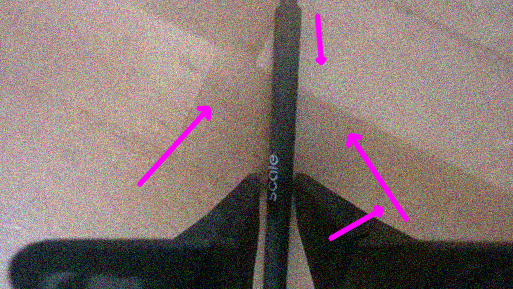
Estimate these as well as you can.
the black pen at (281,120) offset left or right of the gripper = Left by 0.2 cm.
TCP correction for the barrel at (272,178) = Left by 0.5 cm and up by 1.1 cm.
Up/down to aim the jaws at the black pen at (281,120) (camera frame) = Up.
